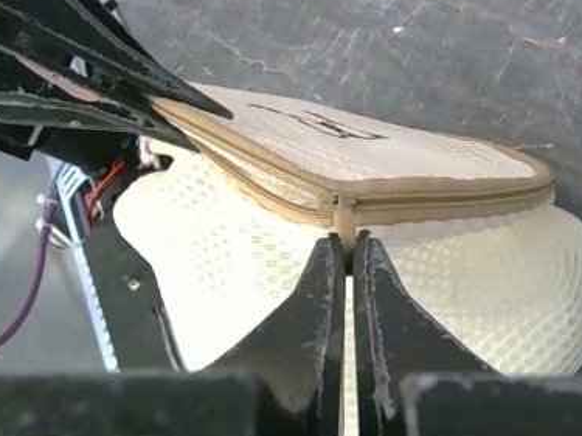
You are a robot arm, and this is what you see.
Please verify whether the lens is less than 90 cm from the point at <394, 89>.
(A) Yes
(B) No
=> A
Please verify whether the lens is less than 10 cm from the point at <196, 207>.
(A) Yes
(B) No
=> B
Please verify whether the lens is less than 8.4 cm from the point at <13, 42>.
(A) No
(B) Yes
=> A
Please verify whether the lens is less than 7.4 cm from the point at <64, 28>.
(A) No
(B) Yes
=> A
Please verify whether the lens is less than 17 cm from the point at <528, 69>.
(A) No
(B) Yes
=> A
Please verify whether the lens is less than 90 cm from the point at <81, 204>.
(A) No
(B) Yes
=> B
